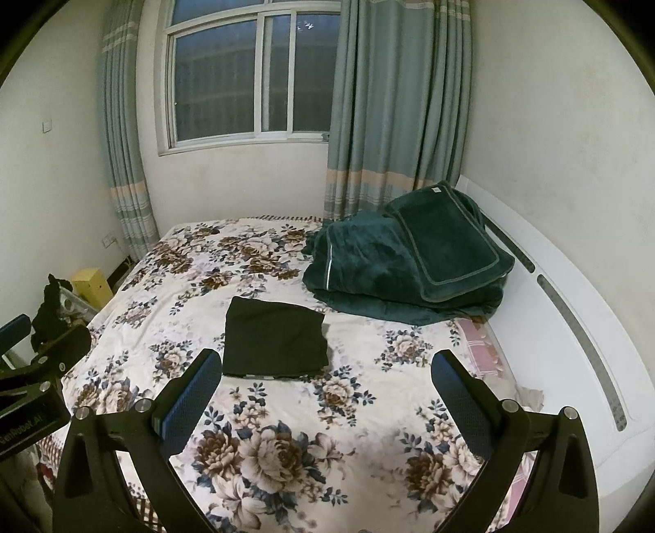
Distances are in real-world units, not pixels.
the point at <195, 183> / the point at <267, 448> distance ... 192.8 centimetres
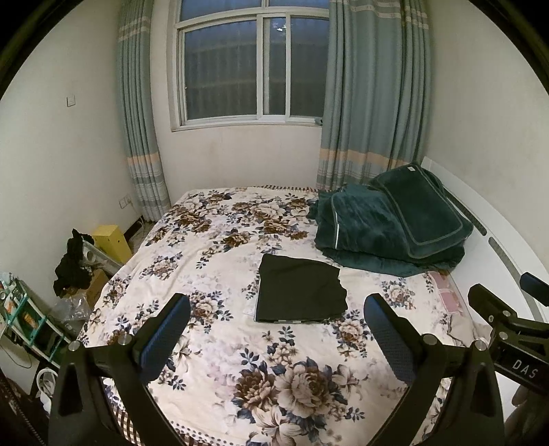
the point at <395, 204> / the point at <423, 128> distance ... 95.6 centimetres
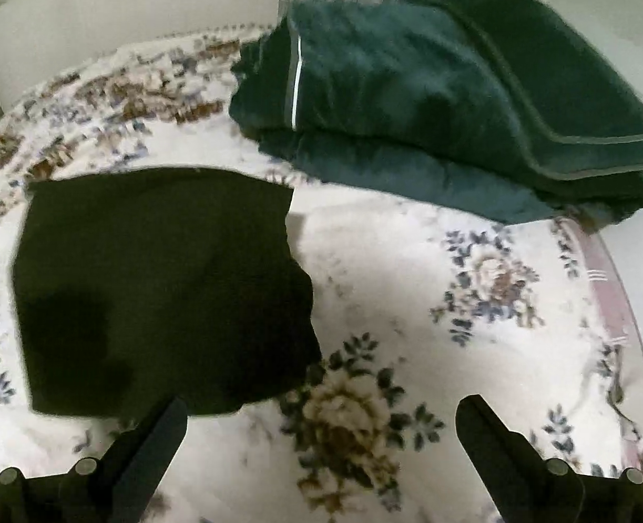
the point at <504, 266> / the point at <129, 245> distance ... 48.8 centimetres
